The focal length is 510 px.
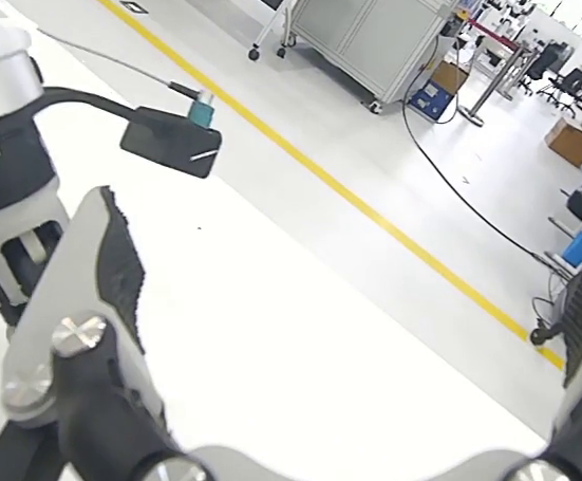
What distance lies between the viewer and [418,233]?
98.40 inches

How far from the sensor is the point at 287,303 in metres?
0.58

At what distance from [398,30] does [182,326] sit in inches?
122.55

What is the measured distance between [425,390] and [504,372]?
1.62 metres

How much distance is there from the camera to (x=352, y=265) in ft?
6.69

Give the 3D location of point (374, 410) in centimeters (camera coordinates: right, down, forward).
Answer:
(9.1, 17.0, 53.7)

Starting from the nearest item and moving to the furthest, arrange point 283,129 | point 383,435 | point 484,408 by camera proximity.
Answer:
1. point 383,435
2. point 484,408
3. point 283,129

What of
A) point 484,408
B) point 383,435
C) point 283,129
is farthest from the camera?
point 283,129

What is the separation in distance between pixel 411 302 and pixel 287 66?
1894 mm

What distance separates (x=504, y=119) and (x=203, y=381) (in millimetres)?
5582

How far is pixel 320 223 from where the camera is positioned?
2.14 metres

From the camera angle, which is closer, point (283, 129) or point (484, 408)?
point (484, 408)

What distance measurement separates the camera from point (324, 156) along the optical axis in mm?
2579

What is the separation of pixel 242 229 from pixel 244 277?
0.259 ft

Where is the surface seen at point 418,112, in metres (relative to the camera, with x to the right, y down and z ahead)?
(1.063, -1.016, 3.857)

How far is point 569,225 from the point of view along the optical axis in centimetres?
372.5

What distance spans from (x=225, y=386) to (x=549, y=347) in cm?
225.3

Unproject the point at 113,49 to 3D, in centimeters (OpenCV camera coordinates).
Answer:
(-79.9, -87.8, 230.0)

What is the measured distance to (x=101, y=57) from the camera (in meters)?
2.16

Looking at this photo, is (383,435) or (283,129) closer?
(383,435)

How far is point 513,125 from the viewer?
17.169 ft

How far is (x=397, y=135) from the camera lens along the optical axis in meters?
3.33
